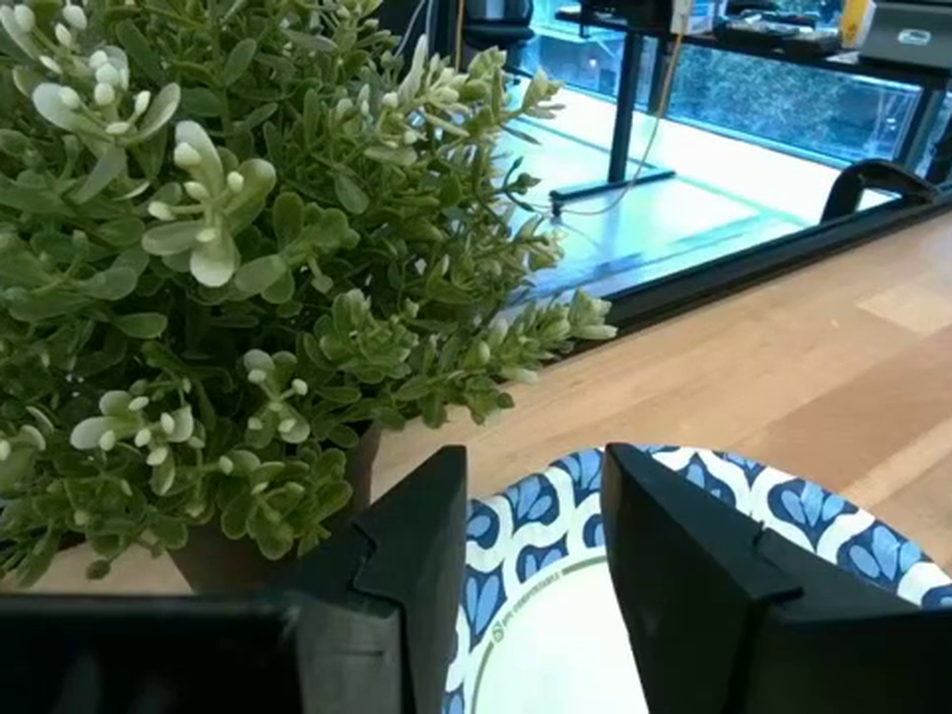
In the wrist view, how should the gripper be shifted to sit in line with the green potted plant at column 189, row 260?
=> Left by 55 mm / up by 37 mm.
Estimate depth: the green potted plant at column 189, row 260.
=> About 98 mm.
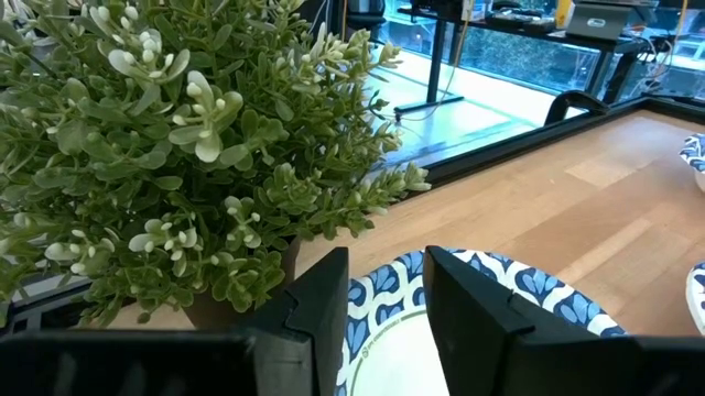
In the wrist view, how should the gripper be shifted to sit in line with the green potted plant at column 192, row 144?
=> Left by 55 mm / up by 37 mm.
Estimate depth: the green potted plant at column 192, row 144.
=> About 98 mm.
